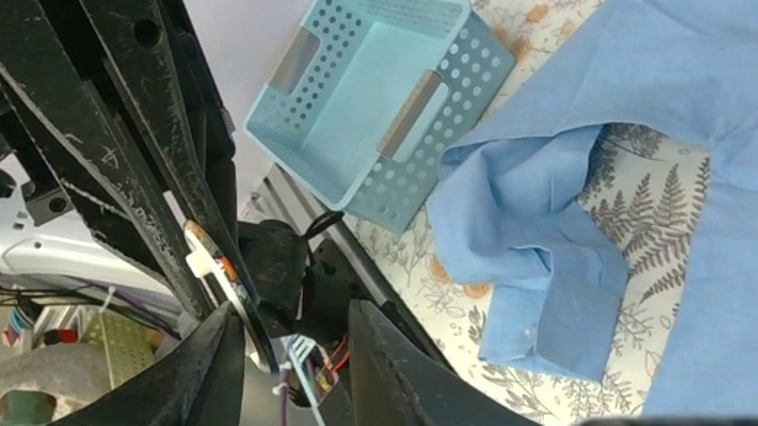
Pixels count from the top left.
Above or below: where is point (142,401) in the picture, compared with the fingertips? Below
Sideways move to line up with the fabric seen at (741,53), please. 280 mm to the right
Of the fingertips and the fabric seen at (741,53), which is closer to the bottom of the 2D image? The fingertips
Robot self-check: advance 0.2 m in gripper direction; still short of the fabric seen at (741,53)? Yep
